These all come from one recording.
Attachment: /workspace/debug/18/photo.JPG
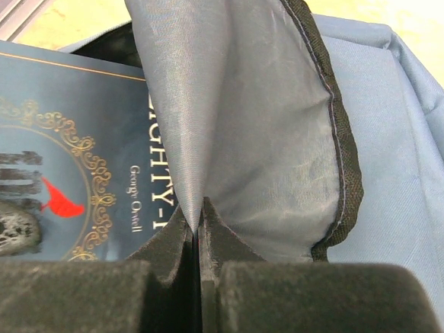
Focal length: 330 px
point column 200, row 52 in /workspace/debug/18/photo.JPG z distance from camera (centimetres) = 13.4
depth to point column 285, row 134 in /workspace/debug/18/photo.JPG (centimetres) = 18.9
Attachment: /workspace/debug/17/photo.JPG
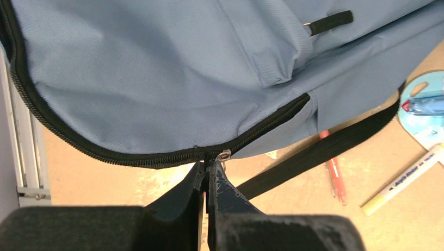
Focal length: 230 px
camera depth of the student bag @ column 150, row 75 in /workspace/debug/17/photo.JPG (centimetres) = 21.3
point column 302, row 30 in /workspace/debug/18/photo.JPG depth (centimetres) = 19.8
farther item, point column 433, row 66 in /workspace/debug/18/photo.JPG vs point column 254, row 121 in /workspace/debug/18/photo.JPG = point column 433, row 66 in /workspace/debug/18/photo.JPG
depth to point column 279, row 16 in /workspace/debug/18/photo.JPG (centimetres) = 19.0
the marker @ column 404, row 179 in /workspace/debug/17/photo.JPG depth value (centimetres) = 28.2
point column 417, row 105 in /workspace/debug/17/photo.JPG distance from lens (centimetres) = 26.8
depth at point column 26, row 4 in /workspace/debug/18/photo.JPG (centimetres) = 42.4
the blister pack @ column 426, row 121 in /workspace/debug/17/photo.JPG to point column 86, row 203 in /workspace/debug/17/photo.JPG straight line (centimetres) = 47.7
